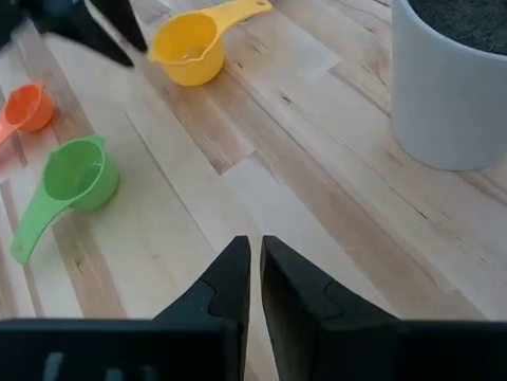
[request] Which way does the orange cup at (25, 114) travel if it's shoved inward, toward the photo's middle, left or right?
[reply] right
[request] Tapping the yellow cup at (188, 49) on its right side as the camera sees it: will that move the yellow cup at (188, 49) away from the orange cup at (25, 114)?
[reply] no
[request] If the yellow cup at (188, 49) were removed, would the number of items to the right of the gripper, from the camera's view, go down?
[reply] no
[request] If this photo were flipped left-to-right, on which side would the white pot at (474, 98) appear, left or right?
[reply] left
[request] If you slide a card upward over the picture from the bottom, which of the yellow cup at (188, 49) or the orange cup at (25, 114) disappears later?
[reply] the yellow cup
